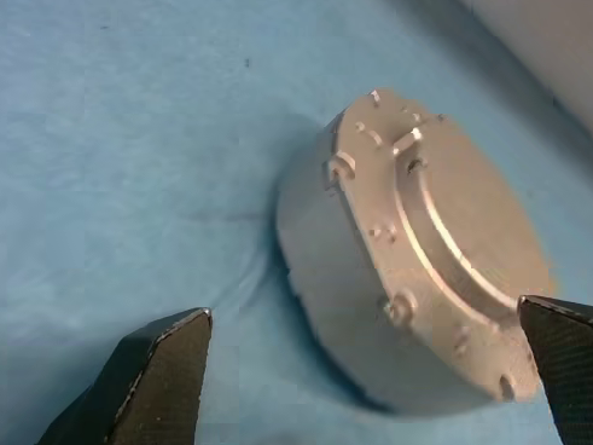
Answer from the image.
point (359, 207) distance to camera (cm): 11.5
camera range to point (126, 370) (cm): 7.1
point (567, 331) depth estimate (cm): 8.3
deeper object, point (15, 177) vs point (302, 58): point (302, 58)
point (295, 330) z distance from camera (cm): 13.0
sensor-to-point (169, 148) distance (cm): 13.3
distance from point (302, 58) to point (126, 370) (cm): 15.6
